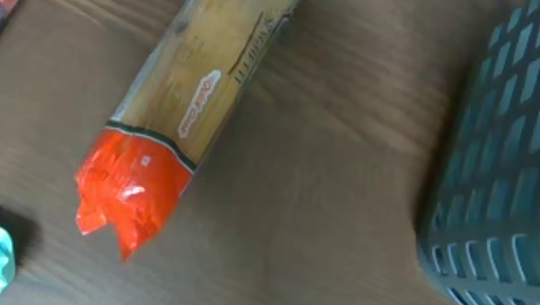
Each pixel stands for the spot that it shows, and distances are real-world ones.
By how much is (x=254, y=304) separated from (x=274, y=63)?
6.82 inches

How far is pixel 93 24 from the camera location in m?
0.380

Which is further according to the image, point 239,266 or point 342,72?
point 342,72

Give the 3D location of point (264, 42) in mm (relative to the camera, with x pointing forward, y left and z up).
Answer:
(368, 5, 75)

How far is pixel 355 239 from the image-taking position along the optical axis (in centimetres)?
39.2

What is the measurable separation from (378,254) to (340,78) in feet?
0.428

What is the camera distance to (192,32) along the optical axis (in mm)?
342

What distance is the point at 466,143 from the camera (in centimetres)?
36.4

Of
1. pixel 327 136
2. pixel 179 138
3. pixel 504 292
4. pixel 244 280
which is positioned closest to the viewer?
pixel 504 292

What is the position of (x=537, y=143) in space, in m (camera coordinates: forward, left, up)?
(0.273, -0.122, 0.004)

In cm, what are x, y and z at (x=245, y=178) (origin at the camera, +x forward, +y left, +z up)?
(38.3, 1.8, -1.8)

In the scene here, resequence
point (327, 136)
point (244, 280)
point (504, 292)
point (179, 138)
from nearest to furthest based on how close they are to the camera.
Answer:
point (504, 292) → point (179, 138) → point (244, 280) → point (327, 136)

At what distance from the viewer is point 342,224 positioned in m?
0.392

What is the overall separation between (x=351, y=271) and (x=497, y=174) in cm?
12.7

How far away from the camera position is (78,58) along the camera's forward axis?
37.2 cm

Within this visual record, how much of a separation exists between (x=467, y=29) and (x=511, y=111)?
0.513ft

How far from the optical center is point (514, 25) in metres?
0.367

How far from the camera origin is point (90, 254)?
0.346 metres

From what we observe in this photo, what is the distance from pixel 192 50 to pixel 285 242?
14.6cm

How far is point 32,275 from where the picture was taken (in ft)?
1.097

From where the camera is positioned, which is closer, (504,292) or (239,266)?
(504,292)

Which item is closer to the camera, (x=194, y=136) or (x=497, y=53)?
(x=194, y=136)

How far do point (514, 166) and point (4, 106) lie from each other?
0.313m
